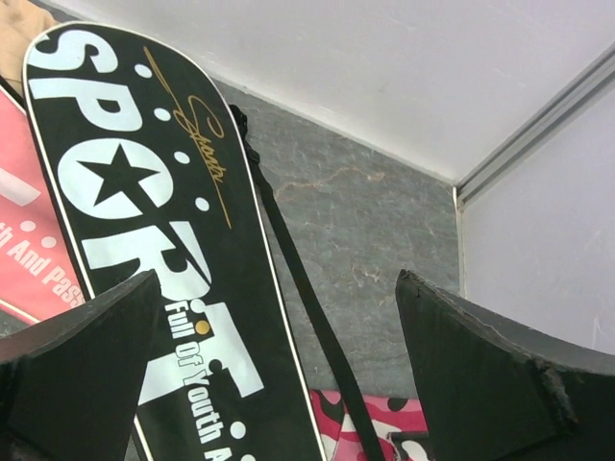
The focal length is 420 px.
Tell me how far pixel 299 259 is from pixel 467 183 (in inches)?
13.97

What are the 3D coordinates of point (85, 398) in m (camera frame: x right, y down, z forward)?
(-0.050, 0.037, 0.089)

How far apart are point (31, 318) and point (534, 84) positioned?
0.634 metres

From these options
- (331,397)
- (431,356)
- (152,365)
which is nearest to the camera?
(431,356)

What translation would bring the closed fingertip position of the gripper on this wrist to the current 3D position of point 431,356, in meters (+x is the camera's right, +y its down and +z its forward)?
(0.045, 0.018, -0.033)

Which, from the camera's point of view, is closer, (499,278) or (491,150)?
(499,278)

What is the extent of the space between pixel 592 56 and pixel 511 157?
15.4cm

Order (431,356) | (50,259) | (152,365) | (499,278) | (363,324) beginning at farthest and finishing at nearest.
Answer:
(499,278), (363,324), (50,259), (152,365), (431,356)

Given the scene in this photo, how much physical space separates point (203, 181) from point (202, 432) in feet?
0.822

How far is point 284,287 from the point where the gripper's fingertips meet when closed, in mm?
315

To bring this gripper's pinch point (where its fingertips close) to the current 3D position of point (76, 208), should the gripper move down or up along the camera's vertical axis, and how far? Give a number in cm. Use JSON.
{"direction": "up", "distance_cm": 3.6}

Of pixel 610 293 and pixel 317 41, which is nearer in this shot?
pixel 610 293

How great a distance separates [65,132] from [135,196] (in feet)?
0.300

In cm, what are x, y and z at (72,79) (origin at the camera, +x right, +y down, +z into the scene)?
(-24.6, -15.8, 41.8)

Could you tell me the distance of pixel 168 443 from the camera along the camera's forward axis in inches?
11.39

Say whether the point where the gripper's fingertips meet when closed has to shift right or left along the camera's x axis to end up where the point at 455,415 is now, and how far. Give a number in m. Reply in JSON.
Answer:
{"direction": "right", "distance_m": 0.046}

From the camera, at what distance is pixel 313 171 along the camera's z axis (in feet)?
1.895

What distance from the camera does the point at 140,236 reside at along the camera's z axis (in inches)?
14.24

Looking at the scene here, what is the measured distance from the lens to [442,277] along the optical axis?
0.566 m

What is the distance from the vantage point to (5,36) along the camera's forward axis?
0.439 metres

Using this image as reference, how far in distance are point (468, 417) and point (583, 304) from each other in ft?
1.373

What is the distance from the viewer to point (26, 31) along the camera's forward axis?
0.464m

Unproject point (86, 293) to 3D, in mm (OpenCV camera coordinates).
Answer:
(-176, 50, 319)

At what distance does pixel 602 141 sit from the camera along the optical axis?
1.609 ft

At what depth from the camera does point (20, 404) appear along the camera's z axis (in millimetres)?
67

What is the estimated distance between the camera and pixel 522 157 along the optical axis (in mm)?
613

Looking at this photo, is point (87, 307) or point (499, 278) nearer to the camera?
point (87, 307)
